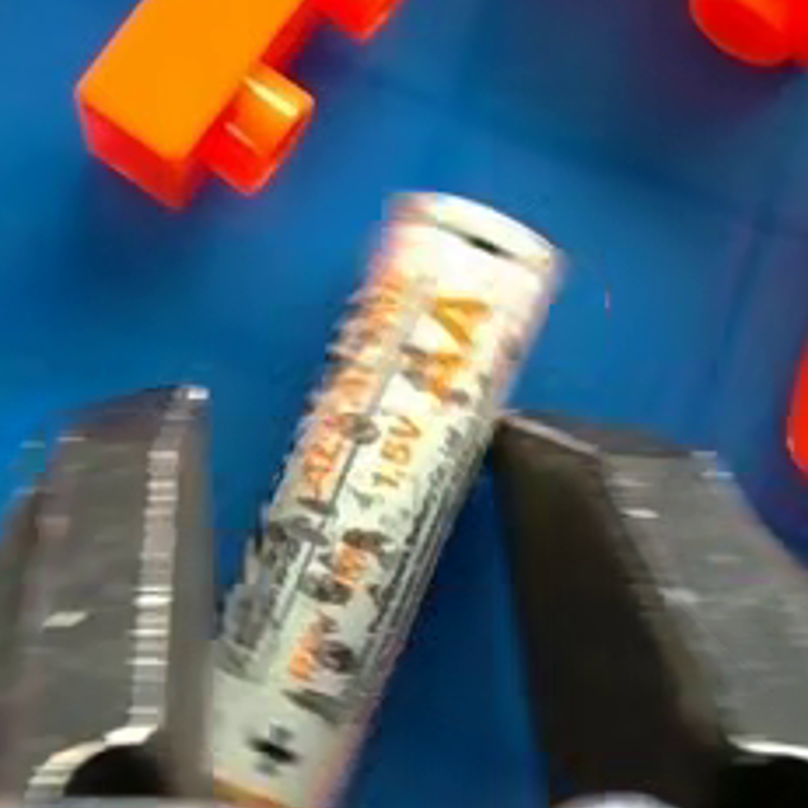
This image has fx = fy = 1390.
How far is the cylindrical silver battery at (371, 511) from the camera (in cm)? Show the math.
True size ~ 1.3 cm
Endpoints: (282, 474), (443, 541)
Size in pixels = sqrt((443 - 282)**2 + (541 - 474)**2) = 174 px
Depth = focal length * true size / size in pixels = 1390 * 1.3 / 174 = 10.4 cm
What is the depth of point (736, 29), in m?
0.120
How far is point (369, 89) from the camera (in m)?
0.121
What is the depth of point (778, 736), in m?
0.063
